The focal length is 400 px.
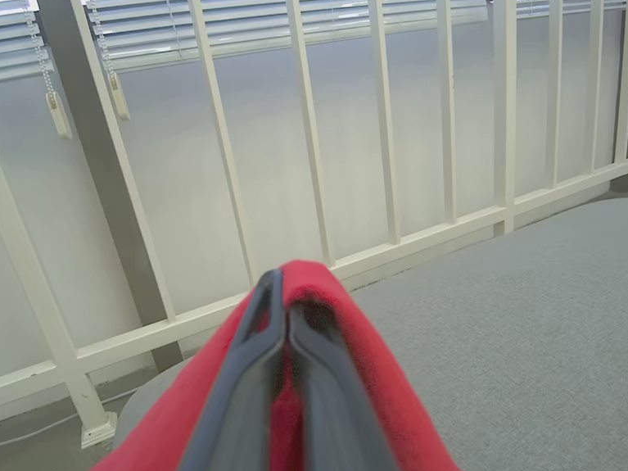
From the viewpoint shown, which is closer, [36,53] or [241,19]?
[36,53]

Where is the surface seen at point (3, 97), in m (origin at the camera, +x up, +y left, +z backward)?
(0.280, 0.620, -0.743)

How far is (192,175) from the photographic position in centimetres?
96.3

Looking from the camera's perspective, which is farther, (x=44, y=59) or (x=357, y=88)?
(x=357, y=88)

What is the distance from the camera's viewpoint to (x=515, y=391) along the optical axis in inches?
12.02

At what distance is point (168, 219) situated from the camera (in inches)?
37.74

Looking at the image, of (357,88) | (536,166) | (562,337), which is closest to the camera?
(562,337)

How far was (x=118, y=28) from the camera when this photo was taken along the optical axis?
73.6 centimetres

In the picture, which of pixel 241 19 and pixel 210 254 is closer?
pixel 241 19

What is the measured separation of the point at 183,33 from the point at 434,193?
0.767m

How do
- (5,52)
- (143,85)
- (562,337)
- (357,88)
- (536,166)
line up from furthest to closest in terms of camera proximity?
(536,166)
(357,88)
(143,85)
(5,52)
(562,337)

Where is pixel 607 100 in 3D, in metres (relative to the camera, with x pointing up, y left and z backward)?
(0.446, -0.966, -1.411)

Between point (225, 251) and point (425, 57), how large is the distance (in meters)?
0.727

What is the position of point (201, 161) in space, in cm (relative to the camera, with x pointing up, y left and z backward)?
(17.9, 27.5, -96.5)

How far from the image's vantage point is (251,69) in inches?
37.39

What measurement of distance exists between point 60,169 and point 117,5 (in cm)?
36.4

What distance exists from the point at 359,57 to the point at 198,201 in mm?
532

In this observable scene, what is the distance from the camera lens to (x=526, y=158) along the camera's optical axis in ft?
4.252

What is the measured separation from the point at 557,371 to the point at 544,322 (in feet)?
0.197

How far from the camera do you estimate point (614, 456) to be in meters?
0.252

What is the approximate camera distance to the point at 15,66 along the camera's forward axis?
706 mm

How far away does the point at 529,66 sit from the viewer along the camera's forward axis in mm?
1214

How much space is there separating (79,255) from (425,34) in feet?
3.355
